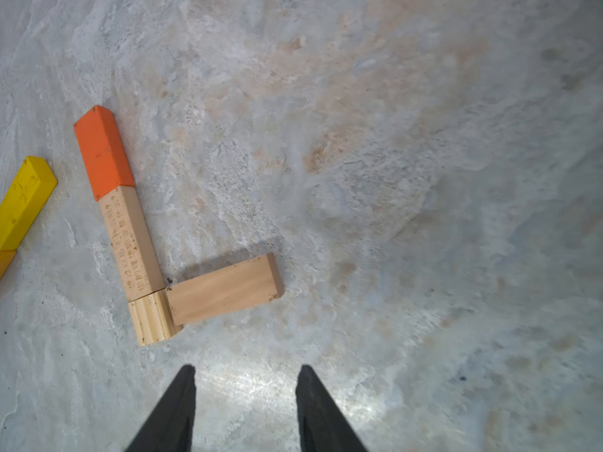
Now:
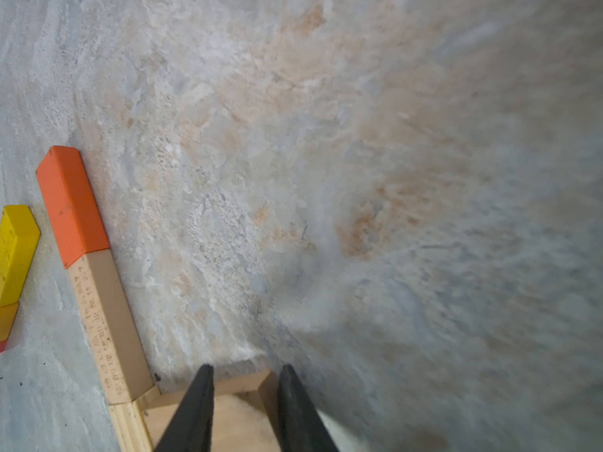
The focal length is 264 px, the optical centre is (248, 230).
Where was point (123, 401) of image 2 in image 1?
[144, 294]
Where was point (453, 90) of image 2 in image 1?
[359, 87]
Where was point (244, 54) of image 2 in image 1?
[254, 58]
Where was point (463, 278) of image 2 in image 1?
[362, 177]
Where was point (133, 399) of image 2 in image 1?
[154, 291]
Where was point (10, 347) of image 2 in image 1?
out of view
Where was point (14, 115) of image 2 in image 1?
[40, 83]
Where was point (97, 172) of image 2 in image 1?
[128, 129]
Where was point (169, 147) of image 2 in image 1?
[196, 111]
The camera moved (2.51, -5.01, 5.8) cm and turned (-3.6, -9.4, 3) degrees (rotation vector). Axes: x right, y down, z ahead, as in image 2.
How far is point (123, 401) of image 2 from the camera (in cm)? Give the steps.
In image 1: (144, 294)
Lens distortion: small, but non-square pixels can throw off triangulation
Depth: about 13.5 cm
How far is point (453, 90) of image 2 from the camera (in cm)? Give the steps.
In image 1: (359, 87)
Lens distortion: small, but non-square pixels can throw off triangulation
Depth: about 6.5 cm
